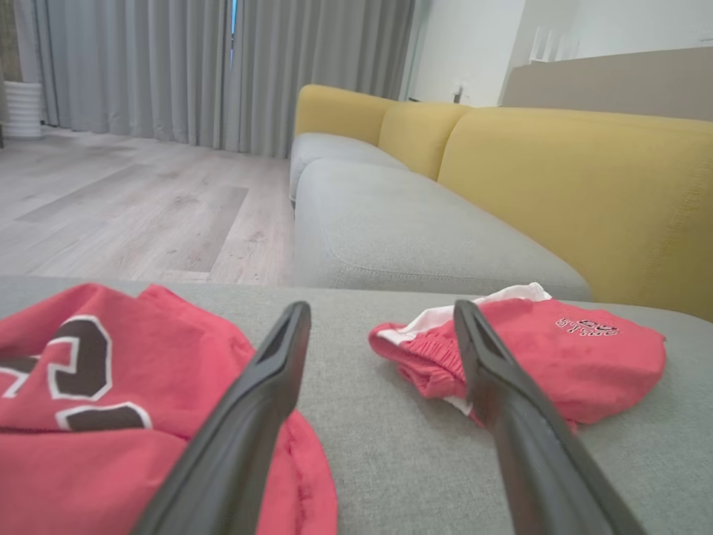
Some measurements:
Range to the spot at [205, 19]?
299 centimetres

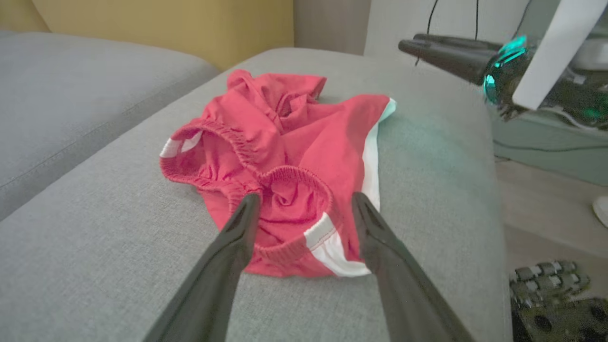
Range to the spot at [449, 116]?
34 centimetres

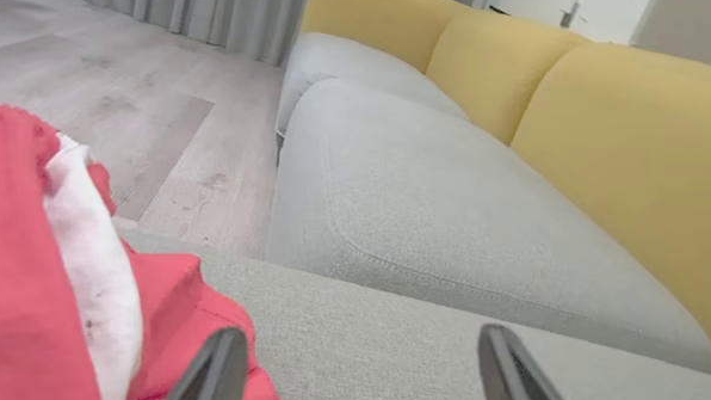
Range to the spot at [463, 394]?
33 centimetres

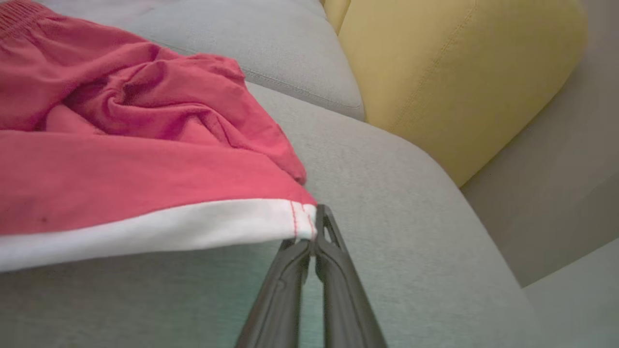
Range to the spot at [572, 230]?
47 centimetres

